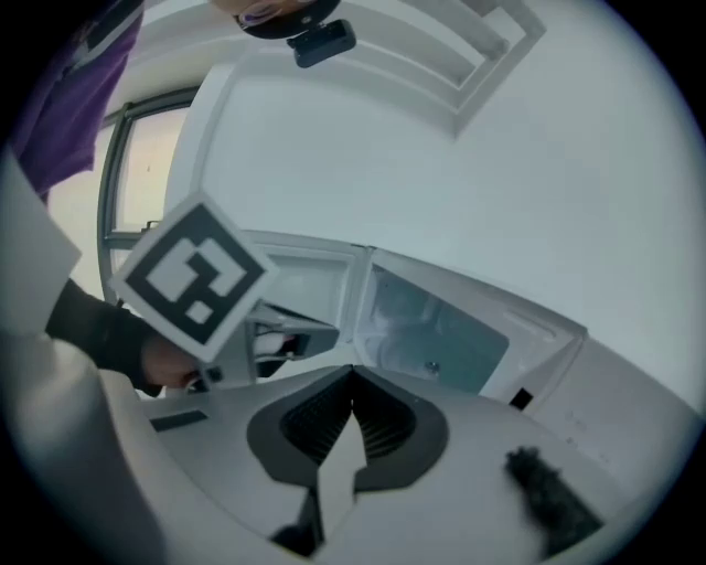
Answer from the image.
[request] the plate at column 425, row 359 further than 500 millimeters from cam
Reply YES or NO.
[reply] NO.
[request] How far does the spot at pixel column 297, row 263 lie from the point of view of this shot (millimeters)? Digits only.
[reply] 294
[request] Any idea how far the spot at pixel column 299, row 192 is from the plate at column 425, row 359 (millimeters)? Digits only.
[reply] 582
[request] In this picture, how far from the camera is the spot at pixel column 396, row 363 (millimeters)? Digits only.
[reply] 319
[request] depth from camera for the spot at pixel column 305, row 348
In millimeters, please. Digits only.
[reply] 134
